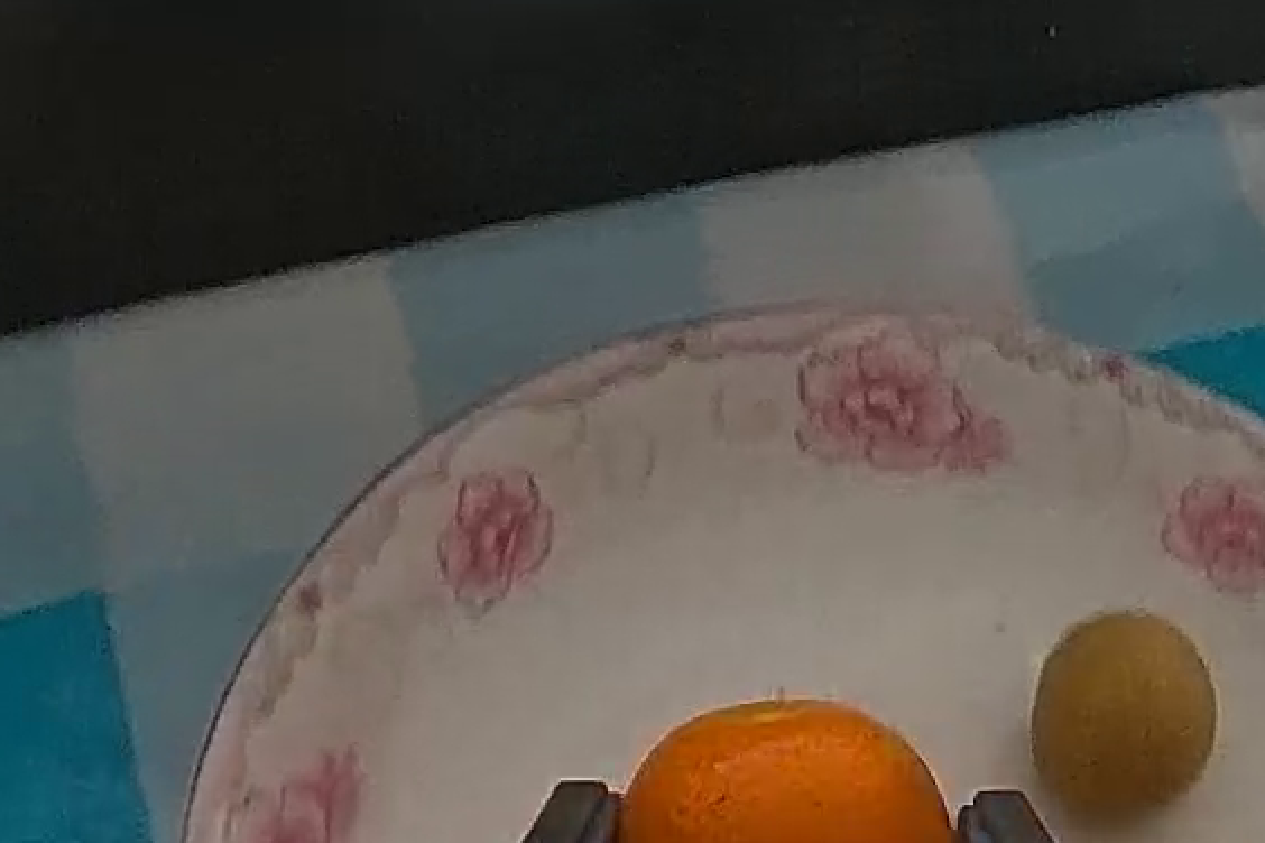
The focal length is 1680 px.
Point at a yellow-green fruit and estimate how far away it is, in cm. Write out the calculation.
Pixel: (1120, 711)
Edges: (1123, 610), (1123, 823)
Apparent span = 823 - 610 = 213 px
Real span ~ 3.0 cm
Depth = focal length * real span / apparent span = 1680 * 3.0 / 213 = 23.7 cm
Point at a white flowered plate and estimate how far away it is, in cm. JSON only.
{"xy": [588, 501], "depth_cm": 24.6}
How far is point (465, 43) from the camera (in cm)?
25.8
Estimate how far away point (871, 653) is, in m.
0.248
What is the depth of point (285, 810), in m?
0.202
